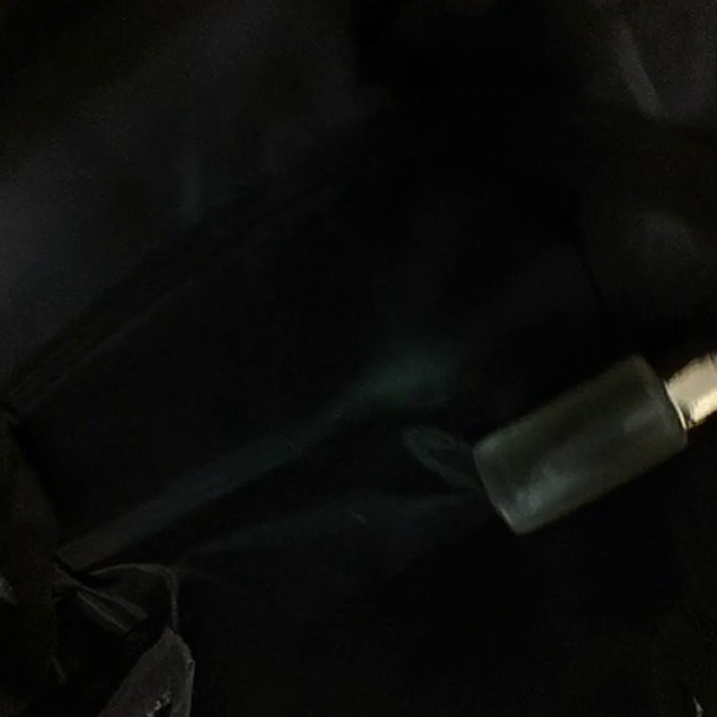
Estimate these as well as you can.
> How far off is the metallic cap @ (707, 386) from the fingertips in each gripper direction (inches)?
right: 3.8 inches; up: 0.2 inches; forward: 3.6 inches
